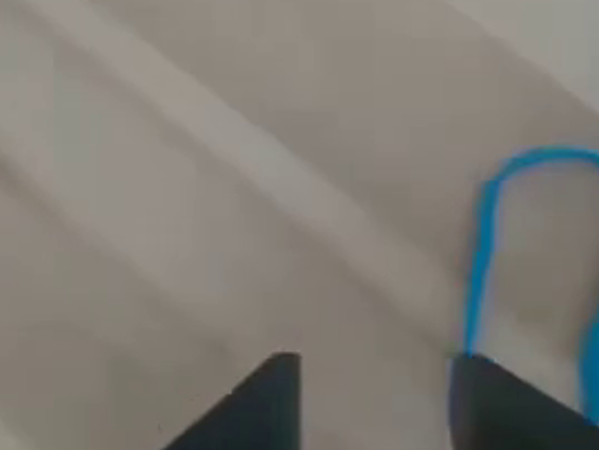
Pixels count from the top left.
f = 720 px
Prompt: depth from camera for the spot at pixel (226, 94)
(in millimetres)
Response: Approximately 163 mm

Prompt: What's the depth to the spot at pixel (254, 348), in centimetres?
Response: Approximately 16.4 cm

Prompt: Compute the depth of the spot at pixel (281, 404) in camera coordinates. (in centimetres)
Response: Approximately 8.6 cm

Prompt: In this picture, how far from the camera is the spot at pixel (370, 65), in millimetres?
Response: Approximately 159 mm

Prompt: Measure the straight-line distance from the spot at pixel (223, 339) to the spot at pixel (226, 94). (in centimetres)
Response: Approximately 5.5 cm

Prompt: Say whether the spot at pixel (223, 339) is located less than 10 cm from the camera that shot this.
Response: No

